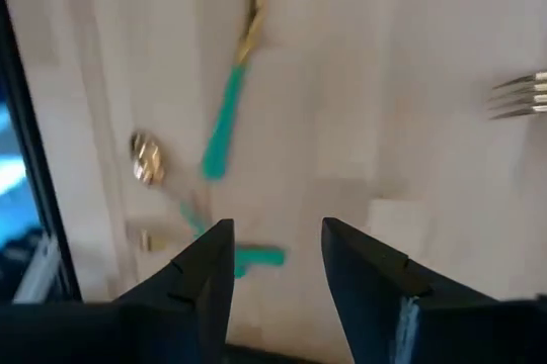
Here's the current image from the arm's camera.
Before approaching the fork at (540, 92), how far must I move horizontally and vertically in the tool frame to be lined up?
Right: 6.9 inches, up: 1.4 inches.
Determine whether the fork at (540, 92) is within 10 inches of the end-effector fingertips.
Yes.
